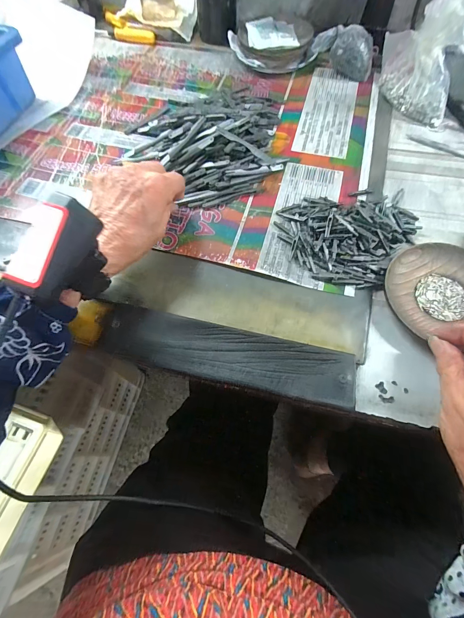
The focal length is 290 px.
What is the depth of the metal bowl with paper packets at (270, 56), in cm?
47.3
